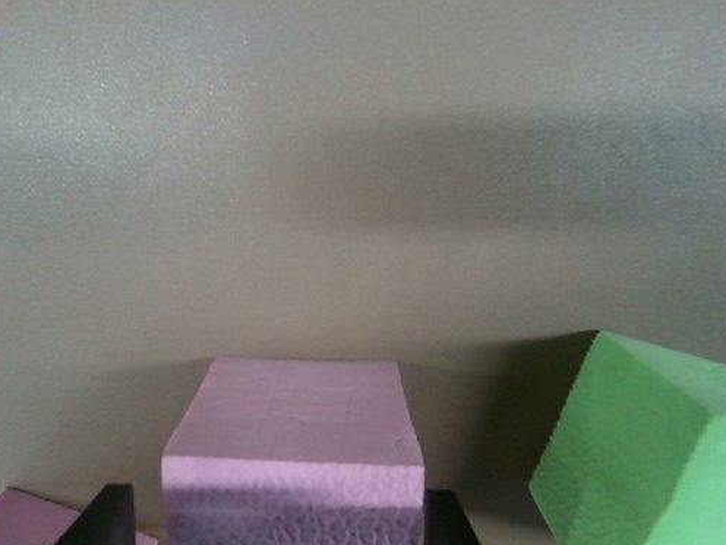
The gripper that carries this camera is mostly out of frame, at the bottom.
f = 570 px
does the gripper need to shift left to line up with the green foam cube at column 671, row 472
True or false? False
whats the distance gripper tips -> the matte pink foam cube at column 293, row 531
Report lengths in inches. 1.4 inches
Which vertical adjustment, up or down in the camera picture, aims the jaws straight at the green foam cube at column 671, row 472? Up
